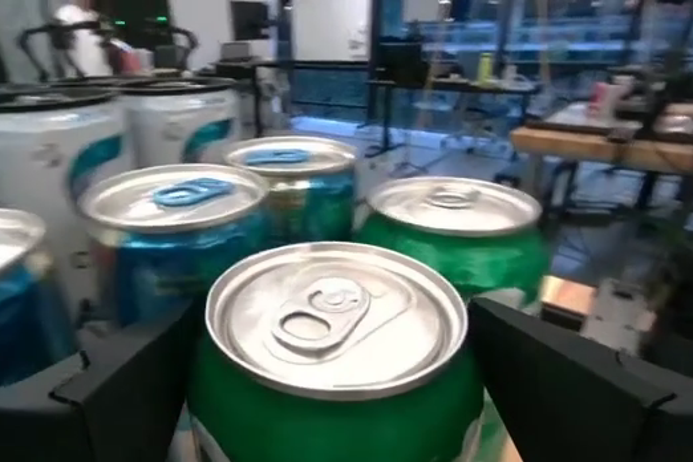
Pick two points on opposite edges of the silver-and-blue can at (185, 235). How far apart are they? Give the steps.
Physical size ≈ 4.8 cm
Opposite edges: (93, 255), (267, 219)
Size in the image = √((267 − 93)² + (255 − 219)²) = 178 px
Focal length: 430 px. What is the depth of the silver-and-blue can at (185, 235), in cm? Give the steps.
Depth = focal length × physical size / size in the image = 430 × 4.8 / 178 = 11.6 cm
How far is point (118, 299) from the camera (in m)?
0.114
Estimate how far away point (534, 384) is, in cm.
8.1
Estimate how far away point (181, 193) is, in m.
0.128
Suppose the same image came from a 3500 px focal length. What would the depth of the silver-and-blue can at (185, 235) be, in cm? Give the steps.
Depth = focal length × physical size / size in the image = 3500 × 4.8 / 178 = 94.4 cm
